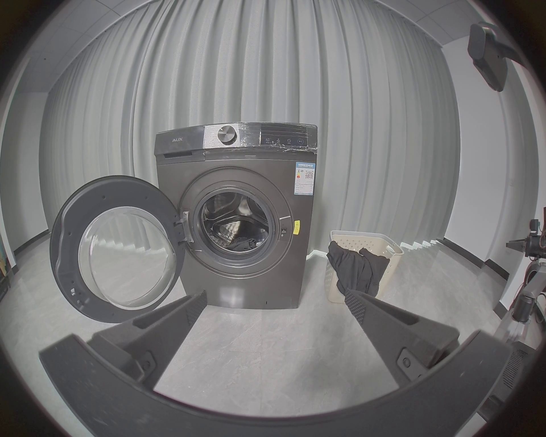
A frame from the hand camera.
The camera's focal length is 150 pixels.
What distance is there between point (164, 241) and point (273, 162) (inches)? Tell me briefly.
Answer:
17.4 inches
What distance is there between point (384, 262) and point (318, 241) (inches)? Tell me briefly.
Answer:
26.1 inches
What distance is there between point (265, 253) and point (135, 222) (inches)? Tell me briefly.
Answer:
49.2 inches
